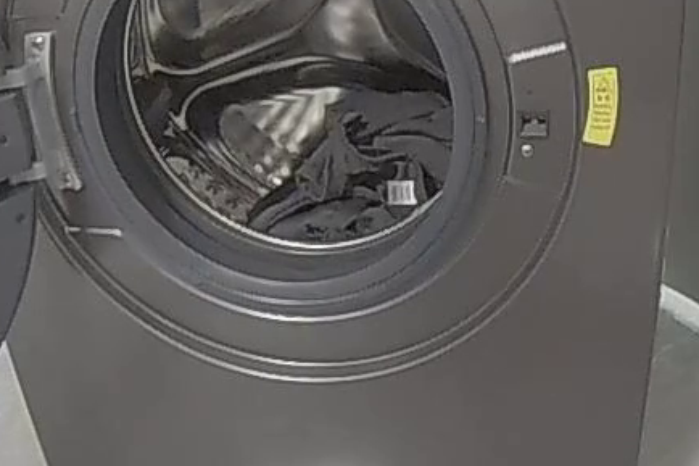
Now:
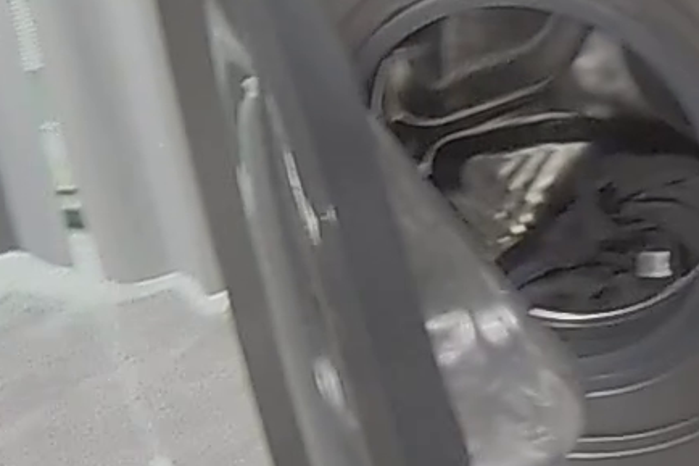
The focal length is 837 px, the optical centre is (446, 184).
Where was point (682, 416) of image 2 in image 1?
[433, 332]
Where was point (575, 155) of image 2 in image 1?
[330, 100]
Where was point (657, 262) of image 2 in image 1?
[405, 190]
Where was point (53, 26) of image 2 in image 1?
out of view
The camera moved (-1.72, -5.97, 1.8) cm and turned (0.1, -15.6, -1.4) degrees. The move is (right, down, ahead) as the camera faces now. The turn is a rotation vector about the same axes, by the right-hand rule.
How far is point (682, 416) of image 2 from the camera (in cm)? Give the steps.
Match in image 1: (433, 332)
Lens distortion: too large to triangulate
Depth by eye ≈ 62.7 cm
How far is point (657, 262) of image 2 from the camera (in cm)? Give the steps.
Match in image 1: (405, 190)
Lens distortion: small
With the camera's turn undone = (405, 190) rotated by (-0.1, 15.6, 1.4) degrees = (636, 193)
Shift in y = 193 - 262 = -69 px
Pixels from centre = 193 - 184 = 9 px
Depth = (focal length × move down - pixels from centre × move ahead) / shift = (837 × (-5.97) - 9 × 1.8) / (-69) = (-4996.89 - 16.2) / (-69) = -5013.09 / (-69) = 72.7 cm
